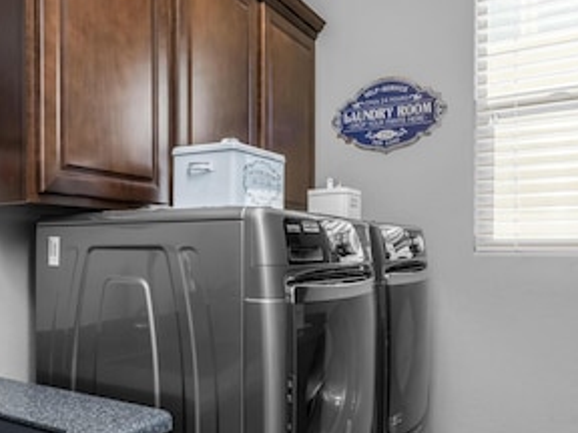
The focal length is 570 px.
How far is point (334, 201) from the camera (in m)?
2.357
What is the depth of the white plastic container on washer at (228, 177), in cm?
172.2
